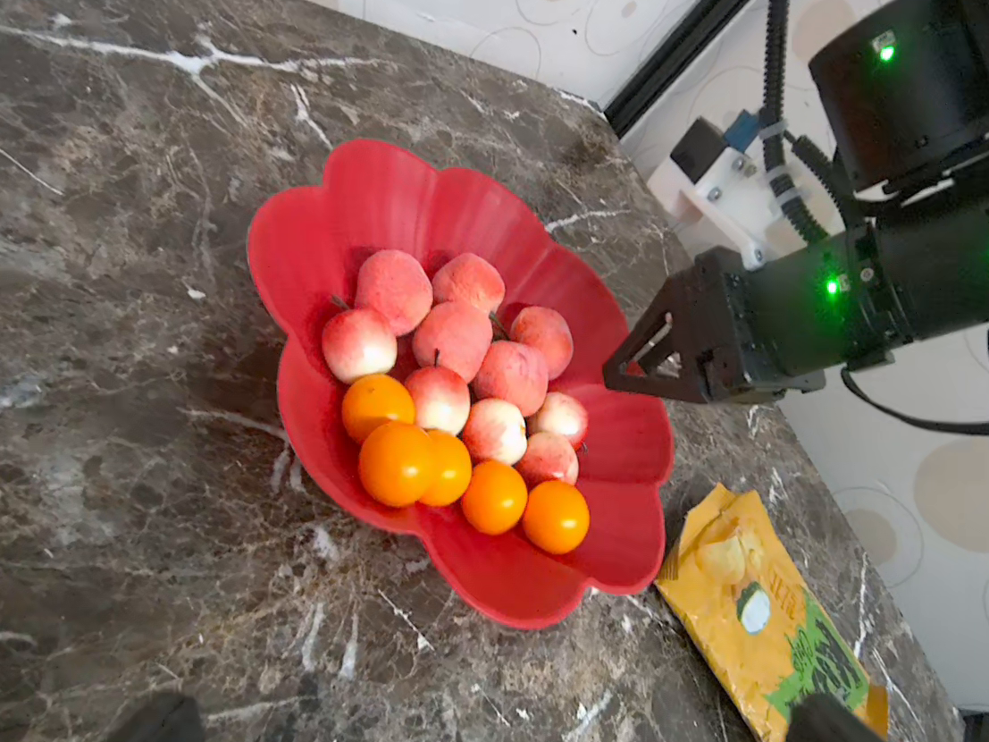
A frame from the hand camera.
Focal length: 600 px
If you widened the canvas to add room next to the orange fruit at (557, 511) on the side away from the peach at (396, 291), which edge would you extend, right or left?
Right.
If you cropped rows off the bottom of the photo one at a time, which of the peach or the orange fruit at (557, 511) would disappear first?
The orange fruit.
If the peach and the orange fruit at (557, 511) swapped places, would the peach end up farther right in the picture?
Yes.
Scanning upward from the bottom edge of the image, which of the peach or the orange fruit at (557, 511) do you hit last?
The peach.
